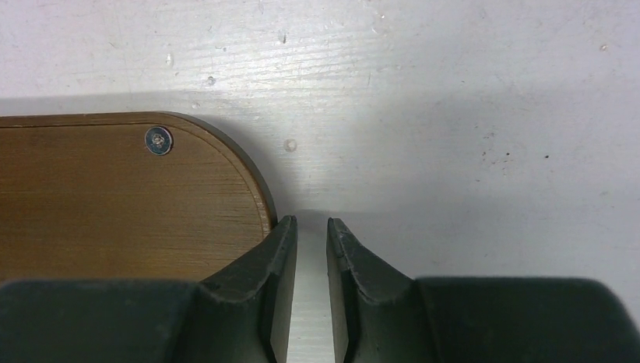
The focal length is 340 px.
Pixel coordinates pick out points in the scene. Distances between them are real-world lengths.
Query: How far are pixel x=127, y=69 and pixel x=522, y=149 from each other?
Result: The 3D distance between pixel x=127, y=69 and pixel x=522, y=149 comes to 180 mm.
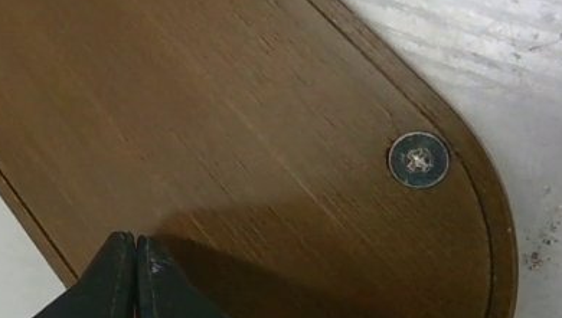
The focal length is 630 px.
Query: How far are pixel x=43, y=262 and pixel x=389, y=58 from each other?
Result: The 3D distance between pixel x=43, y=262 and pixel x=389, y=58 comes to 127 mm.
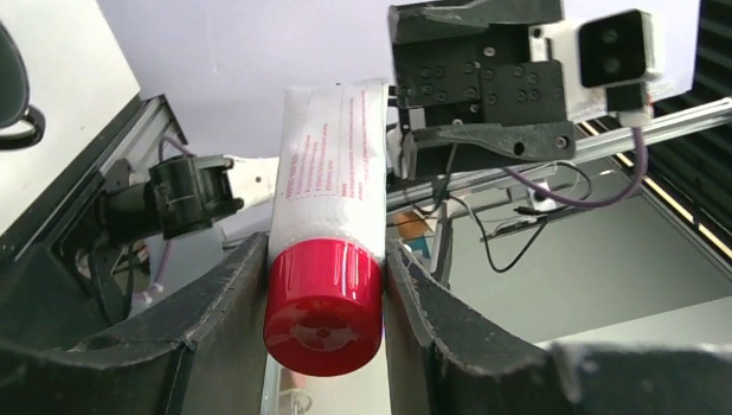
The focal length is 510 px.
Query: How far are pixel x=37, y=23 and pixel x=127, y=70 from each other?
Result: The 3D distance between pixel x=37, y=23 and pixel x=127, y=70 comes to 183 mm.
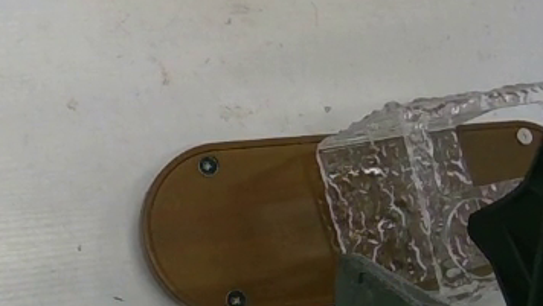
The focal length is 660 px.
Query: How far are pixel x=77, y=137 and pixel x=282, y=116 from each other?
Result: The 3D distance between pixel x=77, y=137 and pixel x=282, y=116 comes to 134 mm.
